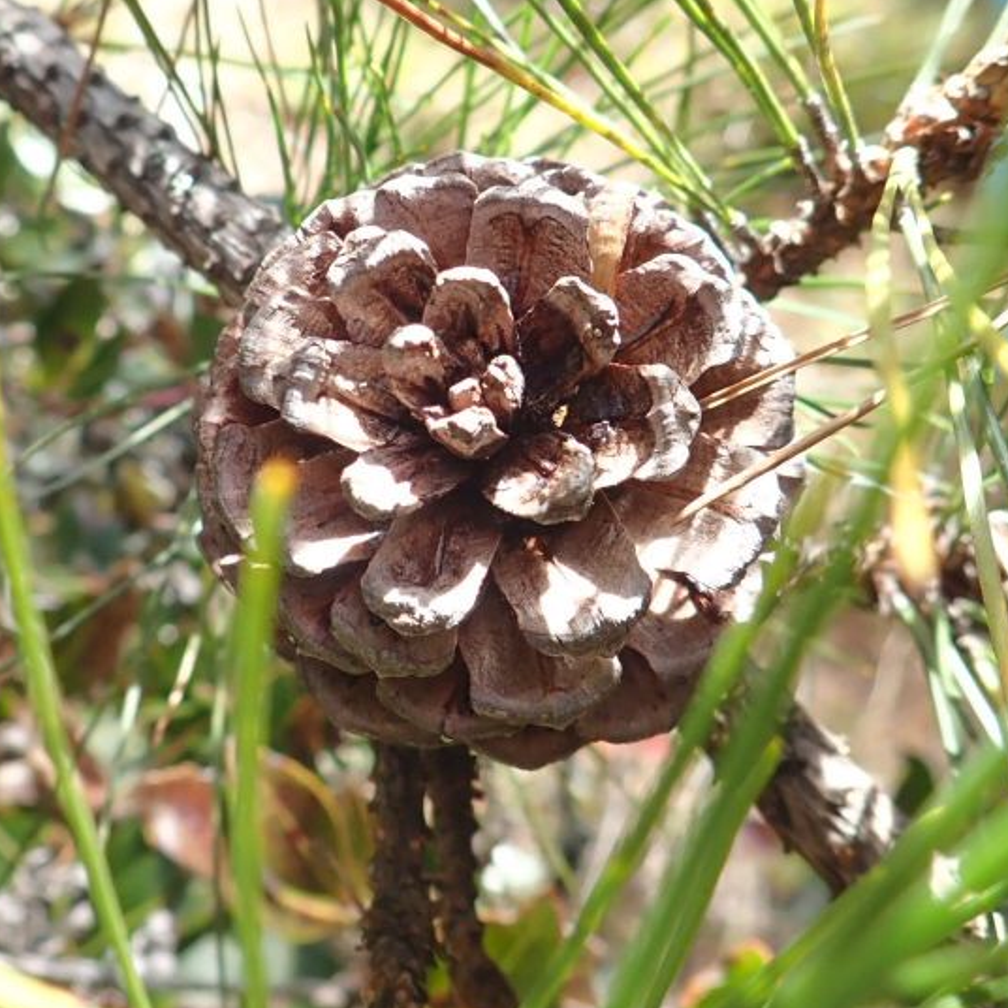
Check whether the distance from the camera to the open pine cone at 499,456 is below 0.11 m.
no
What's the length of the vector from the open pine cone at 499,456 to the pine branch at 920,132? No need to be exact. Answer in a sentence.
Taking depth into account, the open pine cone at 499,456 and the pine branch at 920,132 are 0.05 m apart.
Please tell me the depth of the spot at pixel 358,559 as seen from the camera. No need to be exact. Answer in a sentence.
The estimated depth of the spot at pixel 358,559 from the camera is 0.16 m.
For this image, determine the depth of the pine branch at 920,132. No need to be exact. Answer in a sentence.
The pine branch at 920,132 has a depth from the camera of 0.17 m.
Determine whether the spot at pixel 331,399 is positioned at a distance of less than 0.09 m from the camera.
no
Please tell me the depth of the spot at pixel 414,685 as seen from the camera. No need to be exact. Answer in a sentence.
Seen from the camera, the spot at pixel 414,685 lies at a depth of 0.16 m.
